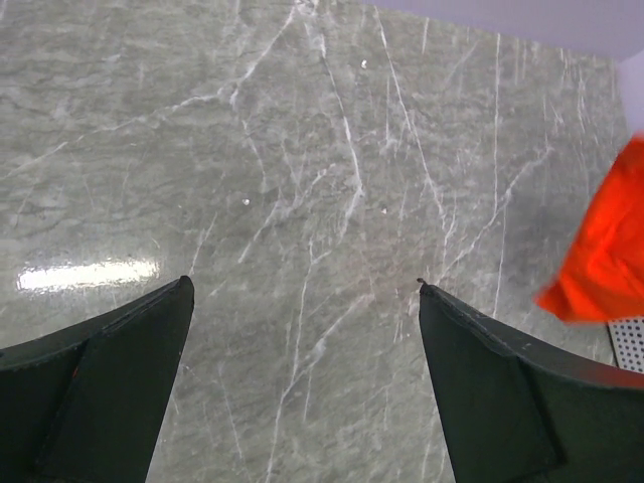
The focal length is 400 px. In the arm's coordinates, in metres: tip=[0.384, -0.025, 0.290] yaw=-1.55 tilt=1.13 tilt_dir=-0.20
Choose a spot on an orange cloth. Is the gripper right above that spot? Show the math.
Orange cloth: at (598, 286)
Going straight down, the gripper lands at: (202, 309)
Offset right in the picture ≈ 0.373 m
Offset up in the picture ≈ 0.028 m
Picture right, in the arm's axes = (cos(yaw), sin(yaw)) = (cos(-1.55), sin(-1.55)) = (0.021, -1.000)
Picture up, in the arm's axes = (-sin(yaw), cos(yaw)) = (1.000, 0.021)
Move = offset right × picture right + offset up × picture up = 0.373 × (0.021, -1.000) + 0.028 × (1.000, 0.021) = (0.036, -0.372) m
Goal = tip + move = (0.384, -0.025) + (0.036, -0.372) = (0.420, -0.397) m
Length of the move = √(0.036² + (-0.372)²) = 0.374 m
Lined up (within 0.02 m)? 0.374 ≥ 0.02, so no
